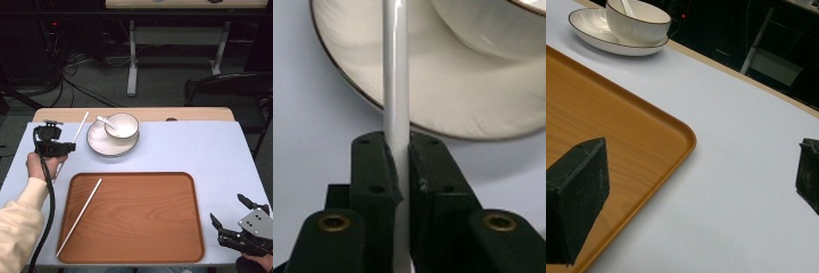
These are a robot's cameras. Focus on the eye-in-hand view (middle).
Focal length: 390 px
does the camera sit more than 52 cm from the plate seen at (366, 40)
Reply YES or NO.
NO
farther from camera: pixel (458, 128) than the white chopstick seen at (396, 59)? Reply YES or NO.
YES
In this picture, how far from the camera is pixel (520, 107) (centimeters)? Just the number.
24.6
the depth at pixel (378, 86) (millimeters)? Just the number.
227
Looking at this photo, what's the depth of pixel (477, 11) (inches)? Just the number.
8.1
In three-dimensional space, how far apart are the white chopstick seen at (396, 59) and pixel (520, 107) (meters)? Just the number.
0.158
